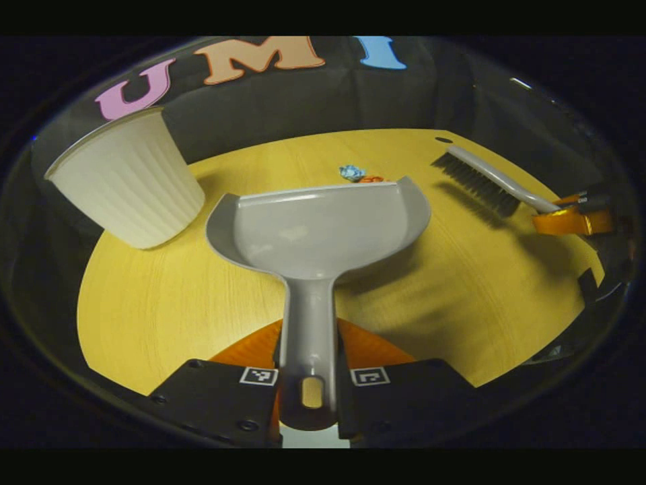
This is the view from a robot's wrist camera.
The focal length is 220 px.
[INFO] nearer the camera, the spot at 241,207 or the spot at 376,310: spot at 376,310
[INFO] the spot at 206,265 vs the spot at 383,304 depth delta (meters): 0.047
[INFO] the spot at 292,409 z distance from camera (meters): 0.066
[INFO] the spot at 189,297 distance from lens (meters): 0.200
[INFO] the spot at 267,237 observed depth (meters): 0.215
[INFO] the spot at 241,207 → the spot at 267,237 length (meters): 0.062
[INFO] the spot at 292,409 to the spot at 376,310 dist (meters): 0.130
